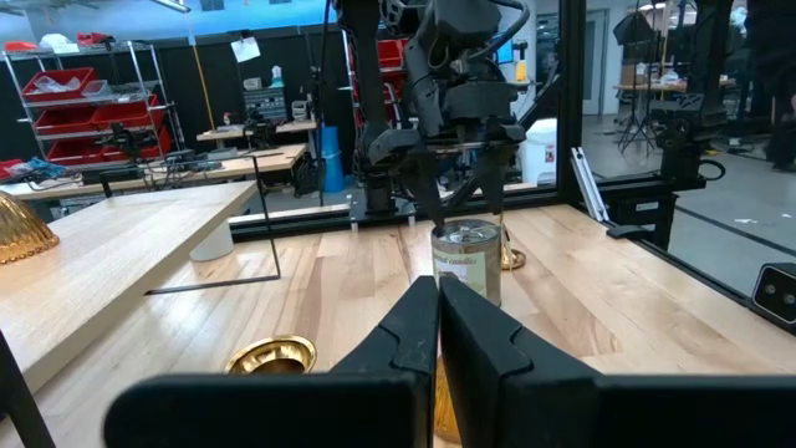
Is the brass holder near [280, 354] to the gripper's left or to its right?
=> left
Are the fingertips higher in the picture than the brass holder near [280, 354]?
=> yes
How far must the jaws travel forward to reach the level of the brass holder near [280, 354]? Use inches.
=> 7.9 inches
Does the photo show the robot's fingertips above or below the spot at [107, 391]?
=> above
